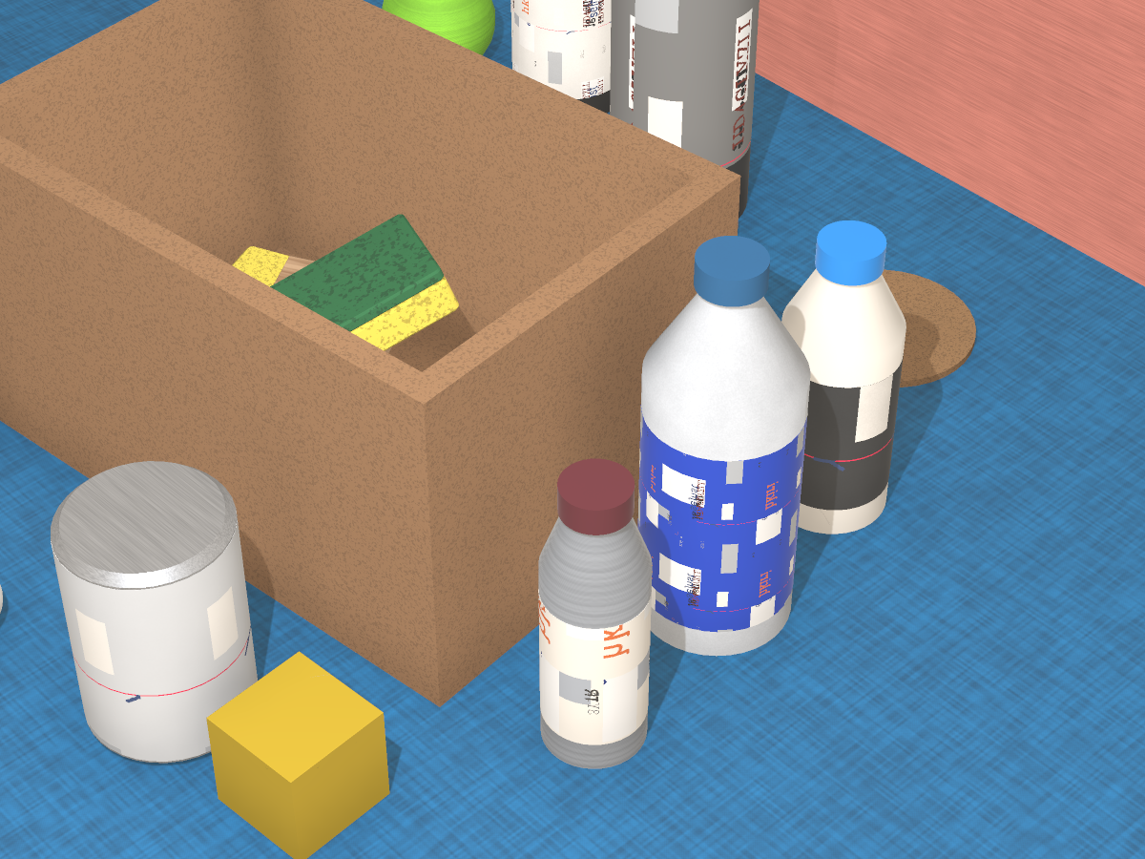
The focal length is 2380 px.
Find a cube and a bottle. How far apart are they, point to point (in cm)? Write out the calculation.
Cube: pixel (299, 756), depth ≈ 93.2 cm
Bottle: pixel (594, 619), depth ≈ 93.5 cm
Difference in the image plane ≈ 12.8 cm
Depth difference = 93.5 − 93.2 = 0.3 cm
Distance = √(difference in the image plane² + depth difference²) = √(12.8² + 0.3²) = 12.8 cm
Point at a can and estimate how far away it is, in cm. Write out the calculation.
Location: (154, 606)
Edges: (135, 462), (173, 761)
Size in pixels = √((173 − 135)² + (761 − 462)²) = 301 px
True size ≈ 12.6 cm
Depth = focal length × true size / size in pixels = 2380 × 12.6 / 301 = 99.6 cm
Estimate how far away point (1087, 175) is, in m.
1.45
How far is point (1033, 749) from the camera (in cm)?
100.1
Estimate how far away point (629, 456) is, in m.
1.05
